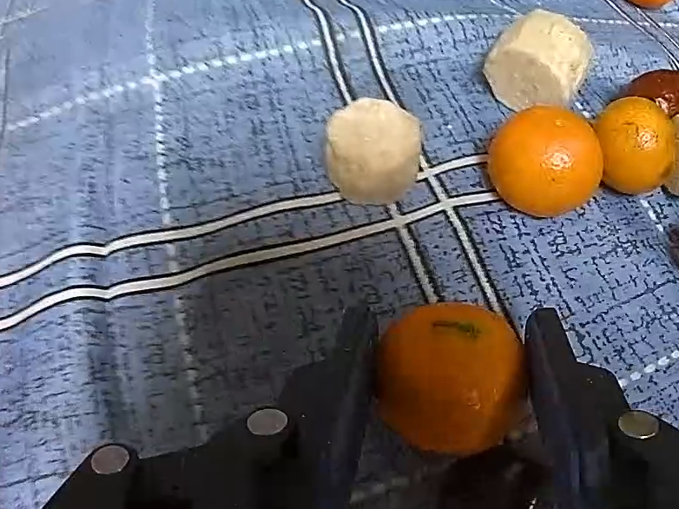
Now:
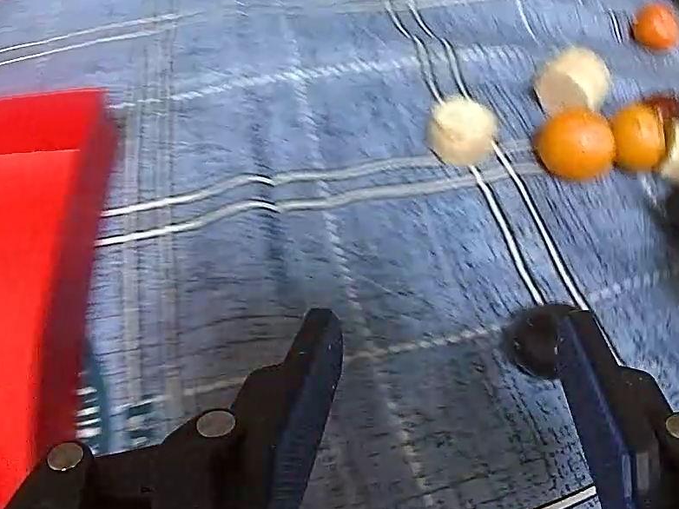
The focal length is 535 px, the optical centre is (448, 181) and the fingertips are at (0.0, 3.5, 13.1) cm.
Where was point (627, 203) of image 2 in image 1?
[621, 246]
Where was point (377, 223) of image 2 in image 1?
[243, 310]
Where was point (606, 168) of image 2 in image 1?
[590, 192]
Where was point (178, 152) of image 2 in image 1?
[0, 211]
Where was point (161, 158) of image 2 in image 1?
out of view
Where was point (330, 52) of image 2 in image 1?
[197, 41]
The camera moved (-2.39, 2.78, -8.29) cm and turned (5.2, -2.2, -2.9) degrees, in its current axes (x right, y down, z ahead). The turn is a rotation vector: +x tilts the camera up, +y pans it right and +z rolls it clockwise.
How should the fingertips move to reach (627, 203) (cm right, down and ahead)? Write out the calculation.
Match in image 1: (621, 246)
Lens distortion: small
Corrected for the turn = (621, 246) rotated by (-5.2, 2.2, 2.9) degrees = (642, 307)
Disparity in y = 307 − 203 = 104 px
Pixels from centre = 307 − 181 = 126 px
Depth = (focal length × move down − pixels from centre × move ahead) ÷ disparity = (535 × 2.78 − 126 × (-8.29)) ÷ 104 = (1487.3 − (-1044.54)) ÷ 104 = 2531.84 ÷ 104 = 24.3 cm
Right of the camera ≈ 8.5 cm
Down from the camera ≈ 1.0 cm
From the fingertips = (right, down, depth) − fingertips = (8.5, 1.0, 24.3) − (0.0, 3.5, 13.1) = (8.5, -2.5, 11.2) cm
Between the fingers? no
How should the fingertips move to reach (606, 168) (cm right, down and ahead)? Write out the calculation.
Match in image 1: (590, 192)
Lens distortion: small
Corrected for the turn = (590, 192) rotated by (-5.2, 2.2, 2.9) degrees = (611, 249)
Disparity in y = 249 − 168 = 81 px
Pixels from centre = 249 − 181 = 68 px
Depth = (focal length × move down − pixels from centre × move ahead) ÷ disparity = (535 × 2.78 − 68 × (-8.29)) ÷ 81 = (1487.3 − (-563.72)) ÷ 81 = 2051.02 ÷ 81 = 25.3 cm
Right of the camera ≈ 7.7 cm
Down from the camera ≈ -0.7 cm
From the fingertips = (right, down, depth) − fingertips = (7.7, -0.7, 25.3) − (0.0, 3.5, 13.1) = (7.7, -4.2, 12.2) cm
Between the fingers? no
